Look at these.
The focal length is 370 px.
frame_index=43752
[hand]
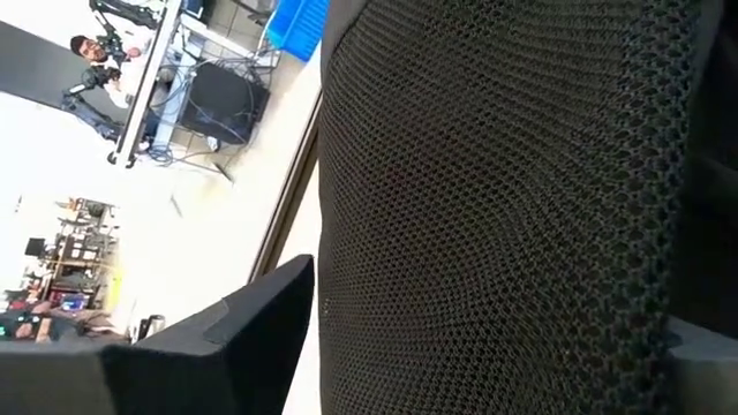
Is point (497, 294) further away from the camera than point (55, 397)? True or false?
true
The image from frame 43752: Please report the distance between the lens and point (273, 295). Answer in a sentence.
The camera's distance to point (273, 295) comes out to 7.8 centimetres.
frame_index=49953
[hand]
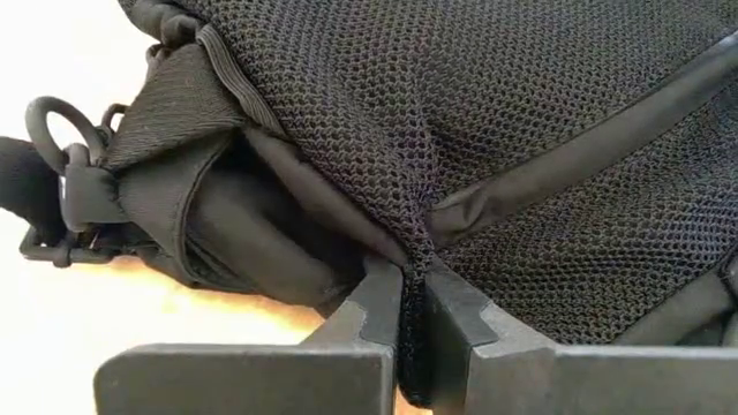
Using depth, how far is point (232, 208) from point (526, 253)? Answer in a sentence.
A string stretched from point (232, 208) to point (526, 253) would measure 9.5 centimetres.
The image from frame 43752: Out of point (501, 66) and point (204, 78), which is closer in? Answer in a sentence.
Checking point (501, 66) against point (204, 78), the one with less depth is point (501, 66).
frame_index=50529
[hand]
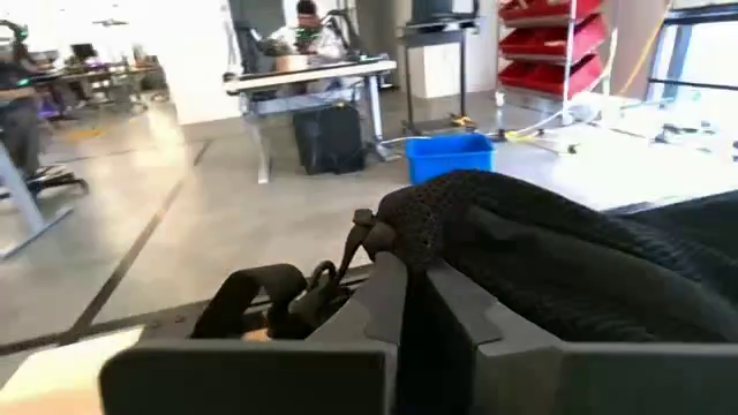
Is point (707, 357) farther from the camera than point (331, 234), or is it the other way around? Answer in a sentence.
Comparing point (707, 357) with point (331, 234), the object at greater depth is point (331, 234).
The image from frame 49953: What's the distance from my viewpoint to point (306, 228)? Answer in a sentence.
Point (306, 228) appears at a camera distance of 11.8 centimetres.
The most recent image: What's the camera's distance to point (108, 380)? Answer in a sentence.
As far as I can tell, point (108, 380) is 3.5 centimetres from the camera.
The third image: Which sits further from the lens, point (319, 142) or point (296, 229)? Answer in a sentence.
Of point (296, 229) and point (319, 142), the more remote from the camera is point (319, 142).
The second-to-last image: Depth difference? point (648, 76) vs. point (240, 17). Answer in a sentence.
The range offset of point (648, 76) beyond point (240, 17) is 2.8 centimetres.
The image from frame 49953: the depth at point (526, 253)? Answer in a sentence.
Looking through the camera, point (526, 253) is about 12.1 centimetres away.
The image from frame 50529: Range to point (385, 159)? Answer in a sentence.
Relative to the camera, point (385, 159) sits at a depth of 330.7 centimetres.
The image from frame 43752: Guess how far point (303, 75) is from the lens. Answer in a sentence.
Point (303, 75) sits 250.4 centimetres from the camera.
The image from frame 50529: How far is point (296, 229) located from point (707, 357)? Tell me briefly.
Straight-line distance, point (296, 229) to point (707, 357): 236.9 centimetres.
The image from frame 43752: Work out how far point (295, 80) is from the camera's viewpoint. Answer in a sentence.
The photo places point (295, 80) at a depth of 259.1 centimetres.
